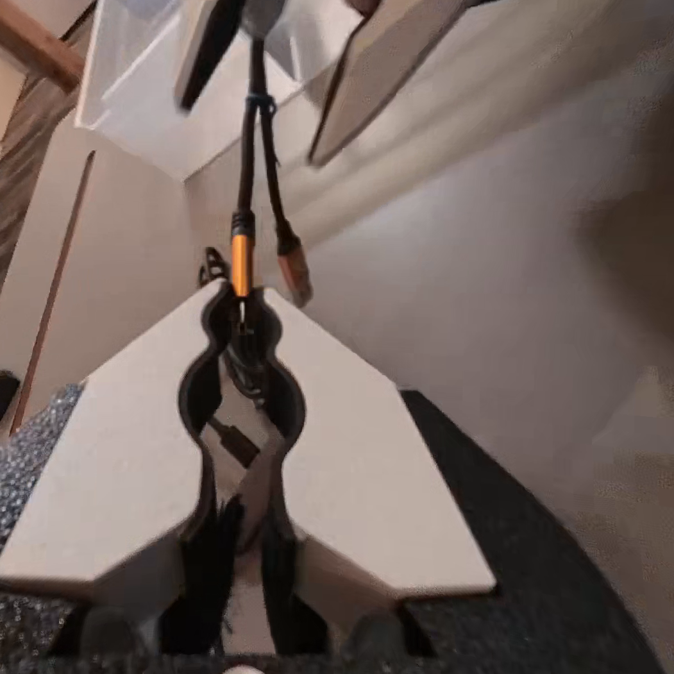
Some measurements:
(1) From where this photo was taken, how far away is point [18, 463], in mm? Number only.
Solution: 71
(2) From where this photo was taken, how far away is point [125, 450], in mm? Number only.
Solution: 76
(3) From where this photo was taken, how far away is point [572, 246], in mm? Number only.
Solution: 236
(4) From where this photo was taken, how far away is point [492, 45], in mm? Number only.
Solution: 304
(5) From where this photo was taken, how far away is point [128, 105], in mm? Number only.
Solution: 363
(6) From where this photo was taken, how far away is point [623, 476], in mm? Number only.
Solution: 195
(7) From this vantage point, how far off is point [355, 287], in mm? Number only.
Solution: 290
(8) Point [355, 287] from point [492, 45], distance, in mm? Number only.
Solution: 150
